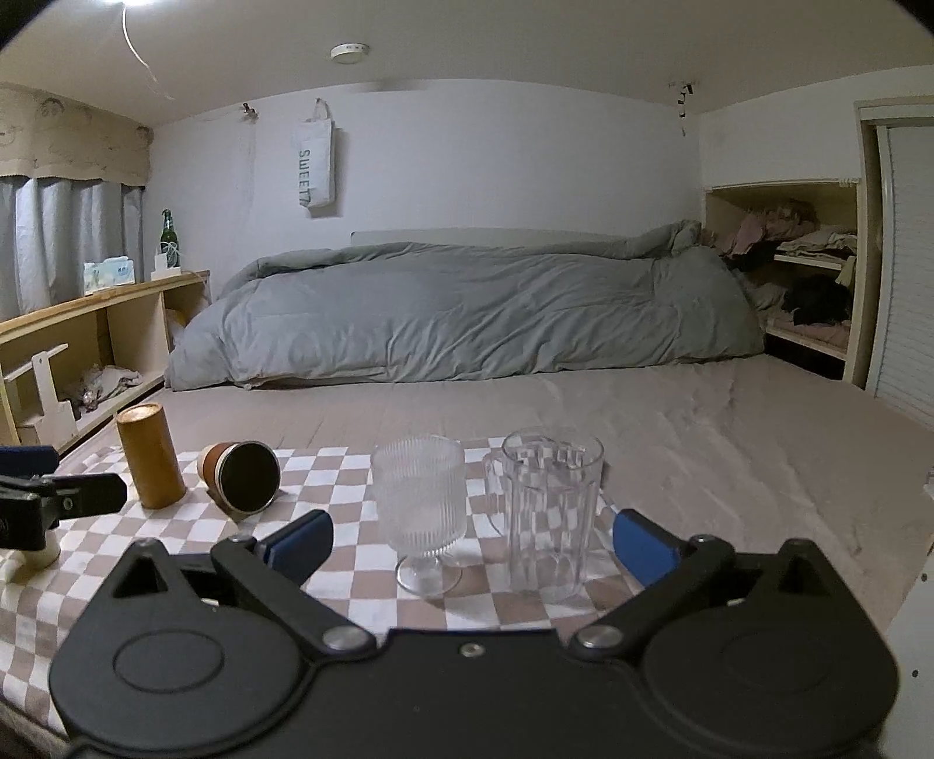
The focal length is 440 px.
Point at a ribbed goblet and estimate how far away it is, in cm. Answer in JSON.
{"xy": [420, 507], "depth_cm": 31.1}
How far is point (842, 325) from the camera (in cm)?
99.8
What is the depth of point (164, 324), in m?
1.057
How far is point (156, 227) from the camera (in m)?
1.231
